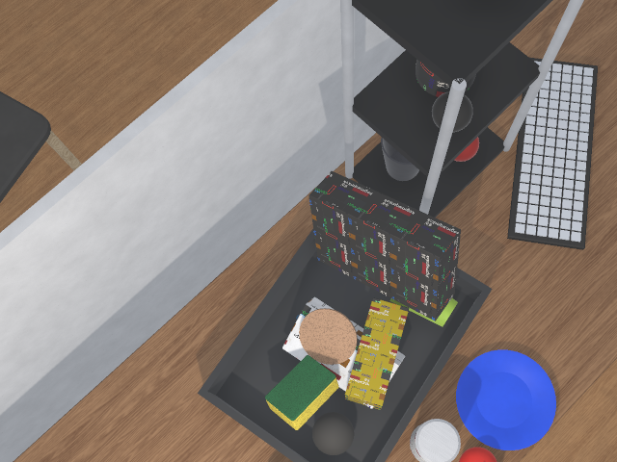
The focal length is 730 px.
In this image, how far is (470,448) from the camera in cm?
115.8

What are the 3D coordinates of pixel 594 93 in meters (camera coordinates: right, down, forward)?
(0.523, -0.252, 1.341)

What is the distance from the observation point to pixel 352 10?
84.1 centimetres

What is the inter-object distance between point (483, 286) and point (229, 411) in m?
0.451

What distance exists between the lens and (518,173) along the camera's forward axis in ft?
4.274

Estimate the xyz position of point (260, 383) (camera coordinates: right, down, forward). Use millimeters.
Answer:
(-80, 256, 1229)

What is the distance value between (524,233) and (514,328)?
6.57 inches

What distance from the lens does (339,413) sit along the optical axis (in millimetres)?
1170

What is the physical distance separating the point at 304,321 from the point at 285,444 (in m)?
0.207

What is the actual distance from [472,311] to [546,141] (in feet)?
1.190

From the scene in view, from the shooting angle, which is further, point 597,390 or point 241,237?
point 597,390

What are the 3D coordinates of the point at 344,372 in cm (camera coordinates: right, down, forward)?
(5.8, 22.7, 117.8)

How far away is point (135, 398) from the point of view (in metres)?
1.237

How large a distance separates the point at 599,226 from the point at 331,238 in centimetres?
48.7

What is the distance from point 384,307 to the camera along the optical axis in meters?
1.165

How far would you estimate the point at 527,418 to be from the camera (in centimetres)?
118.6

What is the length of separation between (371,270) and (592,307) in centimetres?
39.6

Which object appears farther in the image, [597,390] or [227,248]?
[597,390]

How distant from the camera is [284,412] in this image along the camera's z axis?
111.2cm

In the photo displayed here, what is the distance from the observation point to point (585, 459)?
188.7 cm
